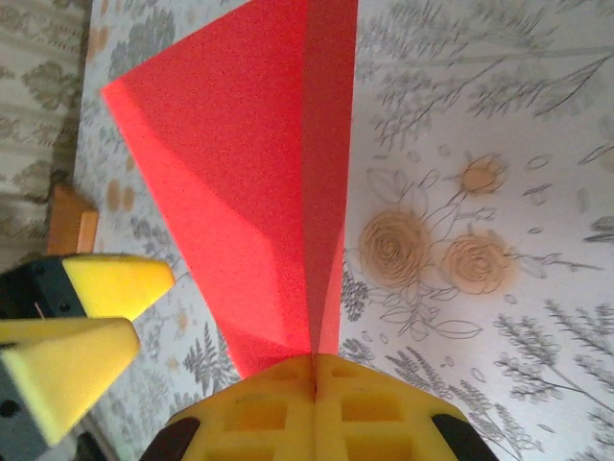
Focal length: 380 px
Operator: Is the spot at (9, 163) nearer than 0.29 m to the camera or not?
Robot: no
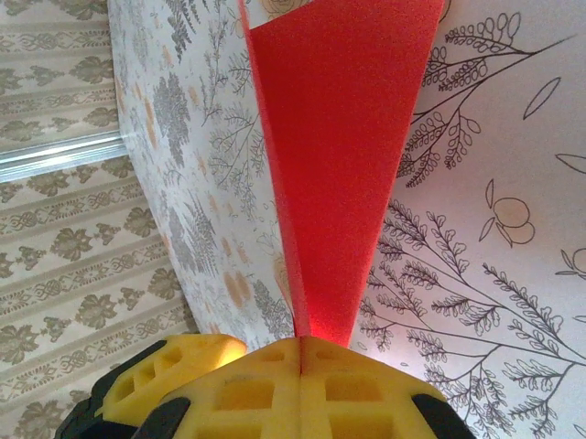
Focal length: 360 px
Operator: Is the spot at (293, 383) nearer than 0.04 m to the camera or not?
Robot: no
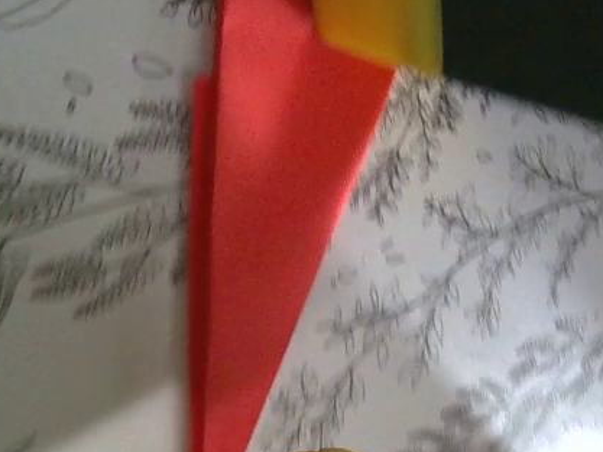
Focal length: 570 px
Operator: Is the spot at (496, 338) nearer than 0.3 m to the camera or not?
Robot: yes
